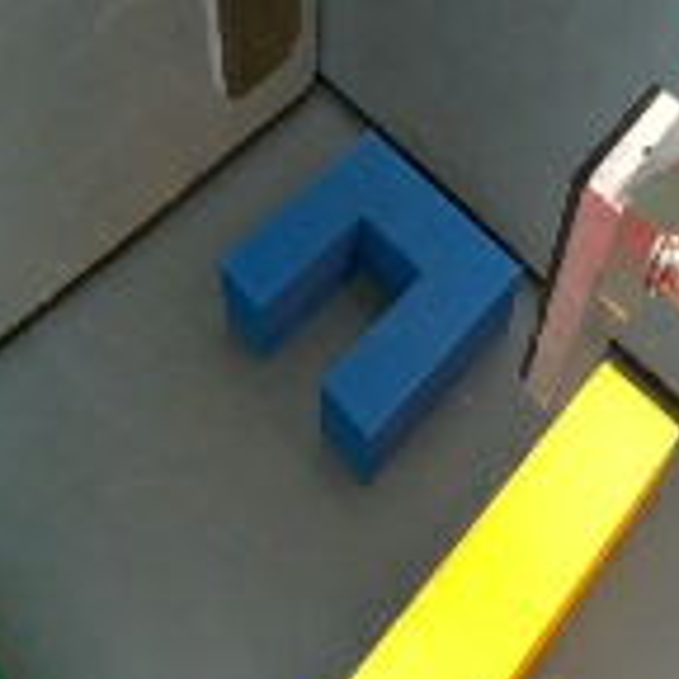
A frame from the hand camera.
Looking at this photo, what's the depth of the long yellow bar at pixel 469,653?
25.1 cm
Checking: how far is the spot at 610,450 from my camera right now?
28.8 cm
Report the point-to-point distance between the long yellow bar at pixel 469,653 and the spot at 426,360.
9.9 cm
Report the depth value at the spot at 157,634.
29.3 cm
